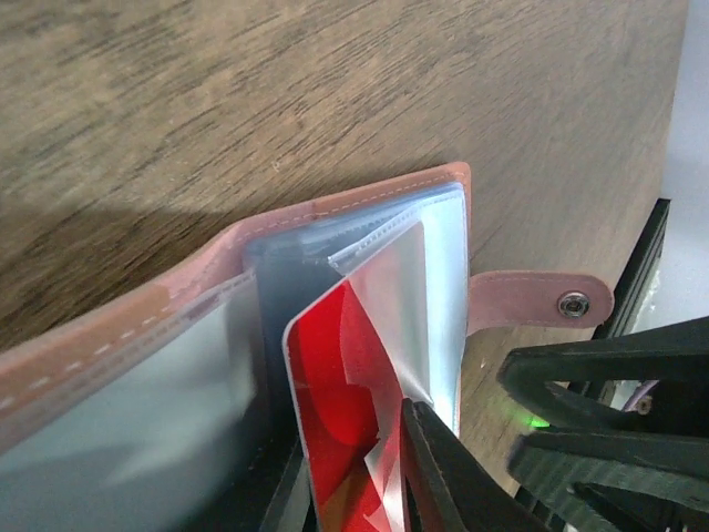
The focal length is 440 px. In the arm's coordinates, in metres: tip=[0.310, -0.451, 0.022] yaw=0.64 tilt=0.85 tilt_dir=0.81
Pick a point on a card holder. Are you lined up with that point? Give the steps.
Card holder: at (136, 407)
Spot straight below the gripper: (361, 428)
Offset right in the picture ≈ -0.042 m
Offset up in the picture ≈ 0.025 m
Picture right, in the arm's axes = (cos(yaw), sin(yaw)) = (cos(0.64), sin(0.64)) = (0.802, 0.597)
Picture up, in the arm's axes = (-sin(yaw), cos(yaw)) = (-0.597, 0.802)
Move = offset right × picture right + offset up × picture up = -0.042 × (0.802, 0.597) + 0.025 × (-0.597, 0.802) = (-0.049, -0.005) m
New position = tip + move = (0.310, -0.451) + (-0.049, -0.005) = (0.261, -0.456) m
Distance to move = √((-0.049)² + (-0.005)²) = 0.049 m
Lined up (within 0.02 m)? 0.049 ≥ 0.02, so no
